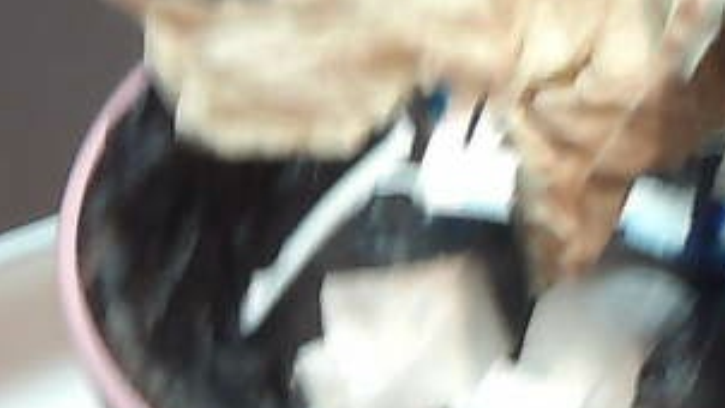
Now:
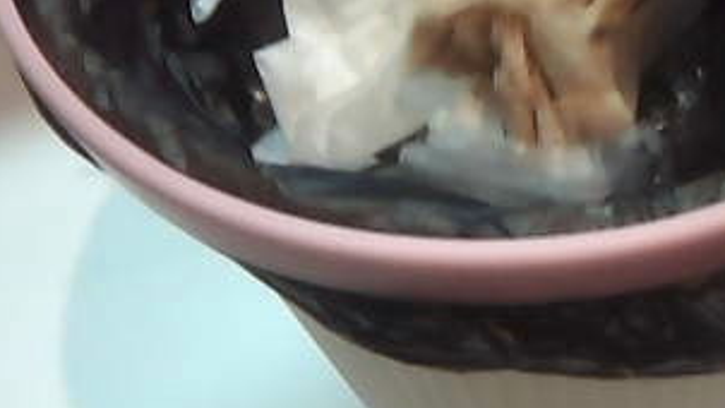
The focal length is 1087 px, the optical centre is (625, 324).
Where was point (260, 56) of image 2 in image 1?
[299, 352]
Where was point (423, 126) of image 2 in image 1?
out of view
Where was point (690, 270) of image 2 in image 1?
out of view
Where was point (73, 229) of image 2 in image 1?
out of view
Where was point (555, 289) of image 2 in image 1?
out of view
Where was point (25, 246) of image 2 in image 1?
out of view
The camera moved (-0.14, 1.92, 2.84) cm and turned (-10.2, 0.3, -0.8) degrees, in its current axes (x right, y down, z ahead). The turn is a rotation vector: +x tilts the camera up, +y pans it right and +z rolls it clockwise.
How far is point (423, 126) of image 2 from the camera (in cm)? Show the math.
Match in image 1: out of view, so can't triangulate
Depth by eye ≈ 25.8 cm
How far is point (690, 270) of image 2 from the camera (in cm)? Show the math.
Match in image 1: out of view, so can't triangulate
Depth by eye ≈ 20.5 cm
